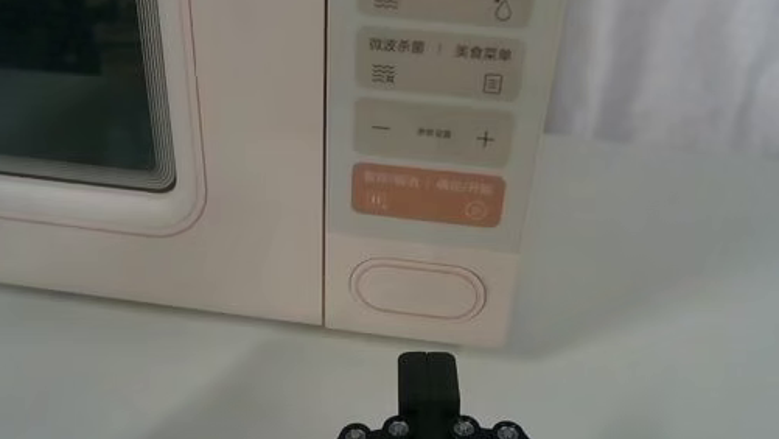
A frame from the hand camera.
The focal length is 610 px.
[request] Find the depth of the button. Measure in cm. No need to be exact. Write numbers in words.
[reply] Twenty-five centimetres.
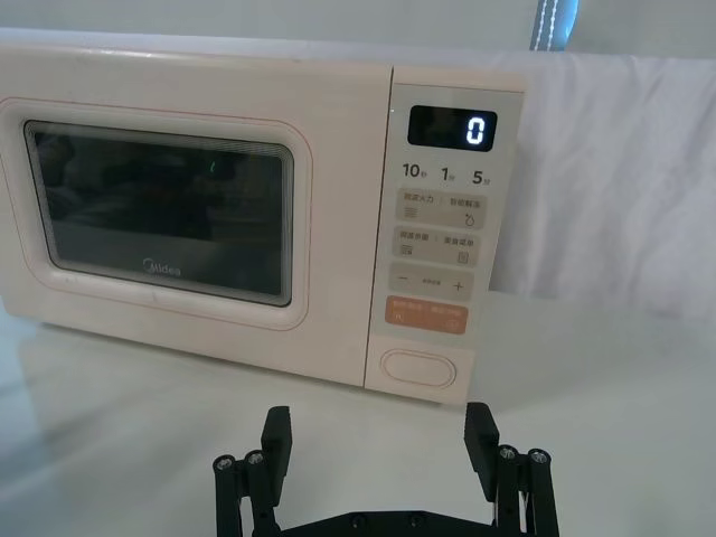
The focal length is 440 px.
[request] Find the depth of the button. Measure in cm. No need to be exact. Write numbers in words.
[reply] Thirty-three centimetres.
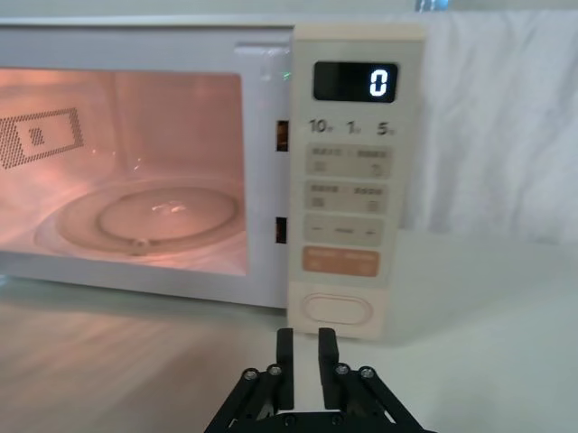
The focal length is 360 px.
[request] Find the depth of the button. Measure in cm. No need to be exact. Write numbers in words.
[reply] Twenty-nine centimetres.
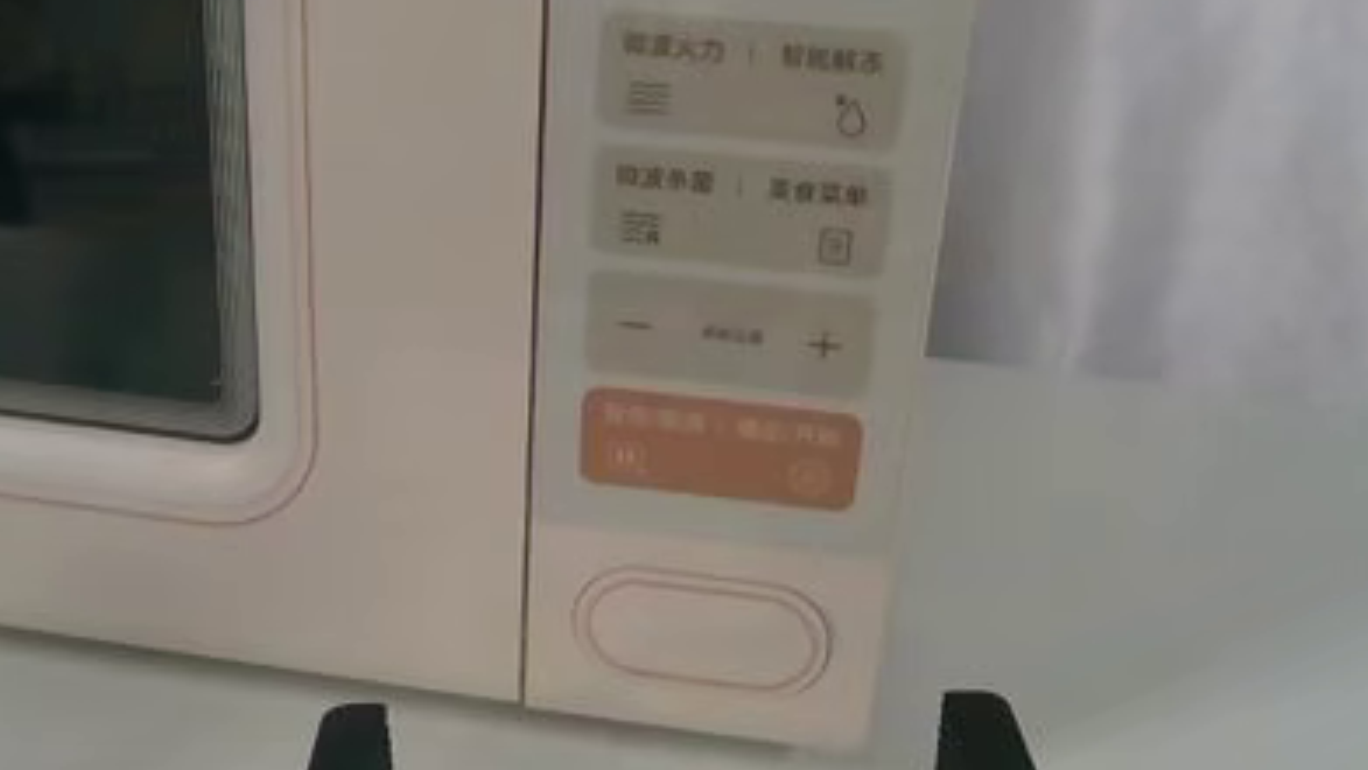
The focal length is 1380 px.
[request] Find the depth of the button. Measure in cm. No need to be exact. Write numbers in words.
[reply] Thirty centimetres.
